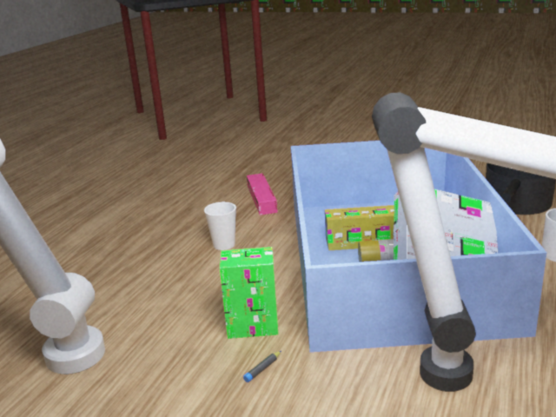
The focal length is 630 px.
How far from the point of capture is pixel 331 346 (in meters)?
1.108

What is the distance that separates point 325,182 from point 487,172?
40.7 cm

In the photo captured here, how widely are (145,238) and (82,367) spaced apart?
492 millimetres

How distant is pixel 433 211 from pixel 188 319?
56.0 centimetres

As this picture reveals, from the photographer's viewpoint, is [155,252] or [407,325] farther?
[155,252]

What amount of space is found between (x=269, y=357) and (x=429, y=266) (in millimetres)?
334

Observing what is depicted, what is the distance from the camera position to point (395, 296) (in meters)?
1.067

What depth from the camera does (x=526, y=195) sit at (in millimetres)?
1513

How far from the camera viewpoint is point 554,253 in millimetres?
1327

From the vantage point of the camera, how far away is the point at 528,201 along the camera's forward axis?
4.986 ft

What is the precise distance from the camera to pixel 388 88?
2.673 m

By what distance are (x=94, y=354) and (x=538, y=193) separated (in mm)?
1067

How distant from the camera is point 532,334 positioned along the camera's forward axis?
1108 mm

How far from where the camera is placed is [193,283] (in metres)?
1.345

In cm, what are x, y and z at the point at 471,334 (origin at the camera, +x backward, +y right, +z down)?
(-95.5, 29.3, 19.1)

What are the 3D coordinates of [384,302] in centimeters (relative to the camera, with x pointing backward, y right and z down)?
(-107.2, 18.1, 16.0)

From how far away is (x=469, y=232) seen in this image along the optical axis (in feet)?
4.042

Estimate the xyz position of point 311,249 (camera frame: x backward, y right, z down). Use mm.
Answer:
(-1440, 76, 94)

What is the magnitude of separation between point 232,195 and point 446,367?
0.895m
